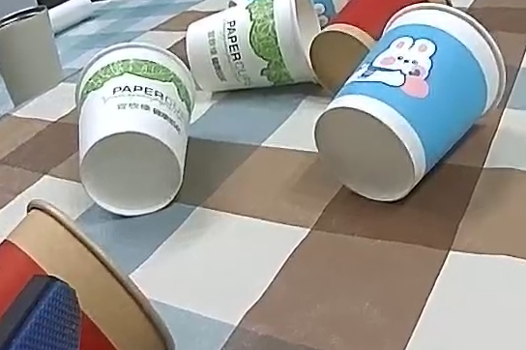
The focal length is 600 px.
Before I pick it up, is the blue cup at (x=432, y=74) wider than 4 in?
no
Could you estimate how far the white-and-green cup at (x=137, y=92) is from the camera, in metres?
roughly 0.299 m
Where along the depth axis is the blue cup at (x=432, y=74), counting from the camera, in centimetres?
roughly 27.3 cm
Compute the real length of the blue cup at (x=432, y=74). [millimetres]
roughly 108 mm
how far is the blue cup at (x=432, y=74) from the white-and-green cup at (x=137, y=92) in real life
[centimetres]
roughly 15.0 cm
